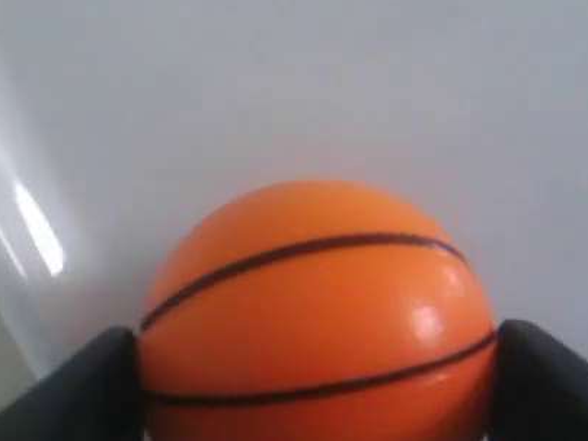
Q1. Looking at this photo, what's the depth of pixel (306, 288) in mm?
A1. Around 102 millimetres

Q2. Distance of pixel (347, 253) from the lens in mm?
A2. Around 104 millimetres

Q3. What depth would a depth sensor at the camera report for pixel (6, 83) in mm?
A3. Around 144 millimetres

Q4. How far back from the lens is pixel (277, 253) in mm?
A4. Around 105 millimetres

